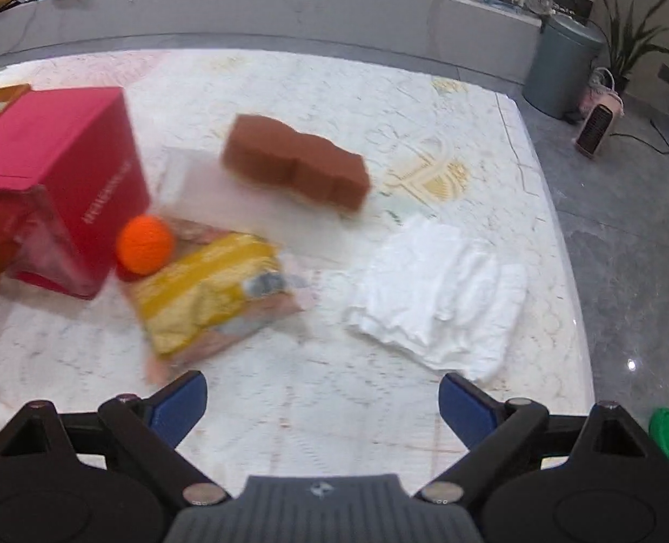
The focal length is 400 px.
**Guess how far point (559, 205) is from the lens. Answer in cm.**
102.3 centimetres

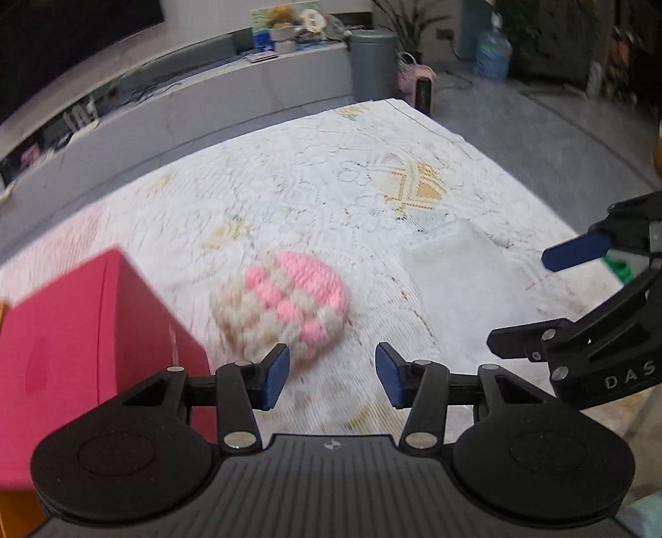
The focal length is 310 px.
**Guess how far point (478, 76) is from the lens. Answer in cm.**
174.3 centimetres

